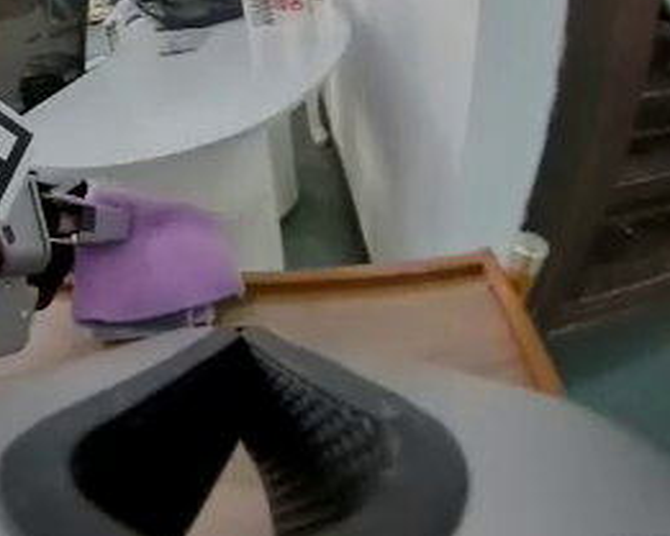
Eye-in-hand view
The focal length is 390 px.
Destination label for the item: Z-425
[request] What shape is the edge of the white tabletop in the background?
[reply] Curved and rounded
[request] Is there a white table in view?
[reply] Yes, there is a white table in view.
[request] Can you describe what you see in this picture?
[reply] A robot gripper holds a purple cloth over a wooden tray-like surface, with a curved white table behind it, a pale wall, and a dark gripper in the foreground.
[request] Quick check: how far is the cloth at pixel (147, 255) from the spot at pixel (142, 357)? No need to be exact.
[reply] 24 cm.
[request] Please report the distance between the lens and the cloth at pixel (147, 255). No need to be exact.
[reply] 30 cm.
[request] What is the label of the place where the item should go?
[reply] The item should go to the place labelled Z-425.
